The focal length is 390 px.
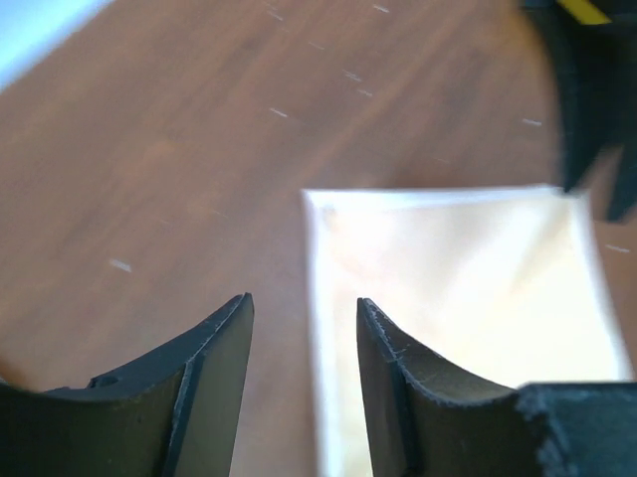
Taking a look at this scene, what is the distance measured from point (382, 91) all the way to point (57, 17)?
0.32 metres

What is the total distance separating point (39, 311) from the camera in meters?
0.29

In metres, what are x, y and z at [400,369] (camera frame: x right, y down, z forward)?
(0.016, 0.027, 0.081)

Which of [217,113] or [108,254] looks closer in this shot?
[108,254]

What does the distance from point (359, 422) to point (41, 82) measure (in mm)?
399

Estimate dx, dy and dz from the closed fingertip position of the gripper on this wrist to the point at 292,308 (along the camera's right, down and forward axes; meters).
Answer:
(-0.018, 0.029, 0.160)

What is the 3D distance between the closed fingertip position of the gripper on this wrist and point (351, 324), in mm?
166

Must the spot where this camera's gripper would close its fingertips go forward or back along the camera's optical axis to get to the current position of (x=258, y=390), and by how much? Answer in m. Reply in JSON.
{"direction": "forward", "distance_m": 0.140}

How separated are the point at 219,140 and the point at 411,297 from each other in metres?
0.21

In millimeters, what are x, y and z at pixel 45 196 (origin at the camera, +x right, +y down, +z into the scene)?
(-231, -38, 316)

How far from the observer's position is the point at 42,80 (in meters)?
0.35

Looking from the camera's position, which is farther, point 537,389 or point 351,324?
point 351,324

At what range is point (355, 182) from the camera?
344 millimetres

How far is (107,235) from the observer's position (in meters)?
0.31

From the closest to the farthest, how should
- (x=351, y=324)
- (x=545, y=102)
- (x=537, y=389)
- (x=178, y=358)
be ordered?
(x=537, y=389)
(x=178, y=358)
(x=351, y=324)
(x=545, y=102)

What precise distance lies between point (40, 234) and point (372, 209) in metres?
0.27

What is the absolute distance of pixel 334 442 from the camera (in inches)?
11.00

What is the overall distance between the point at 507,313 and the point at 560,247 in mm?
82

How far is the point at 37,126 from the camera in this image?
0.33 meters

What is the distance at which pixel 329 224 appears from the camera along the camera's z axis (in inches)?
12.99

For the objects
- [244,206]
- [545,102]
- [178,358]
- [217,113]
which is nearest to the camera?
[178,358]

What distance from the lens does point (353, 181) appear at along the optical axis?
13.56 inches

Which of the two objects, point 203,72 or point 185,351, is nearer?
point 185,351

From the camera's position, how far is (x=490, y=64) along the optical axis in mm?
396

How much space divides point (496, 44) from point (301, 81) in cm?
21.3

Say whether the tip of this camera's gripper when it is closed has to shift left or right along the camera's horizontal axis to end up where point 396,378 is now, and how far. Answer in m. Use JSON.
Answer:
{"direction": "right", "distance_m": 0.022}

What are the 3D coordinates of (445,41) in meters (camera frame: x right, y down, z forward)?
(0.125, -0.208, 0.399)
